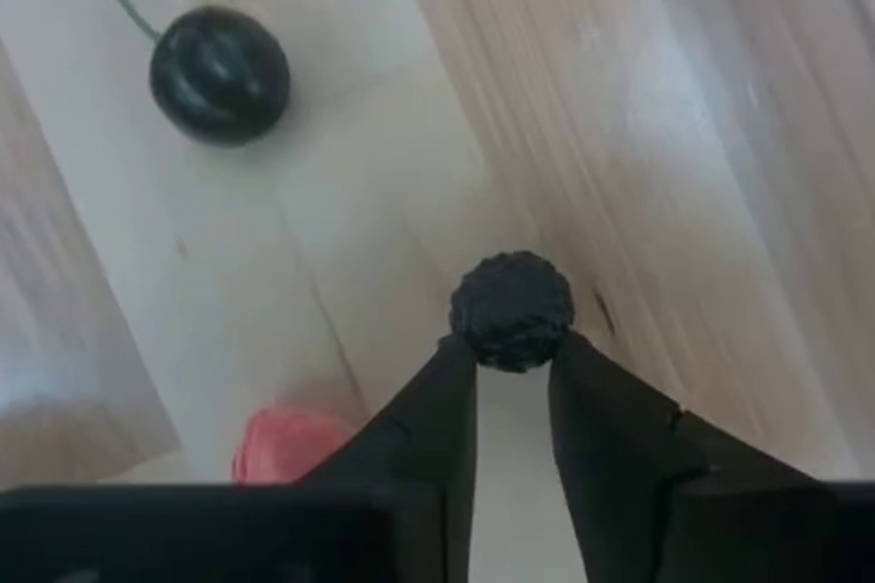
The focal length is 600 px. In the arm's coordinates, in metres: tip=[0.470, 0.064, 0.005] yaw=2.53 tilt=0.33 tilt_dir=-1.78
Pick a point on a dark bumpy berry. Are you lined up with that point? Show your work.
Dark bumpy berry: at (512, 305)
Spot straight below the gripper: (510, 355)
Error right in the picture ≈ 0.001 m
Error up in the picture ≈ 0.009 m
Picture right, in the arm's axes = (cos(yaw), sin(yaw)) = (cos(2.53), sin(2.53)) = (-0.819, 0.574)
Picture up, in the arm's axes = (-sin(yaw), cos(yaw)) = (-0.574, -0.819)
Move = error right × picture right + error up × picture up = 0.001 × (-0.819, 0.574) + 0.009 × (-0.574, -0.819) = (-0.006, -0.007) m
Target = tip + move = (0.470, 0.064) + (-0.006, -0.007) = (0.464, 0.057) m
Distance to move = √((-0.006)² + (-0.007)²) = 0.009 m
Lined up (within 0.02 m)? 0.009 < 0.02, so yes
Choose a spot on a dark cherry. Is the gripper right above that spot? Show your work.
Dark cherry: at (222, 74)
Spot straight below the gripper: (510, 355)
Error right in the picture ≈ -0.052 m
Error up in the picture ≈ 0.050 m
Picture right, in the arm's axes = (cos(yaw), sin(yaw)) = (cos(2.53), sin(2.53)) = (-0.819, 0.574)
Picture up, in the arm's axes = (-sin(yaw), cos(yaw)) = (-0.574, -0.819)
Move = error right × picture right + error up × picture up = -0.052 × (-0.819, 0.574) + 0.050 × (-0.574, -0.819) = (0.014, -0.071) m
Target = tip + move = (0.470, 0.064) + (0.014, -0.071) = (0.484, -0.007) m
Distance to move = √(0.014² + (-0.071)²) = 0.072 m
Lined up (within 0.02 m)? 0.072 ≥ 0.02, so no
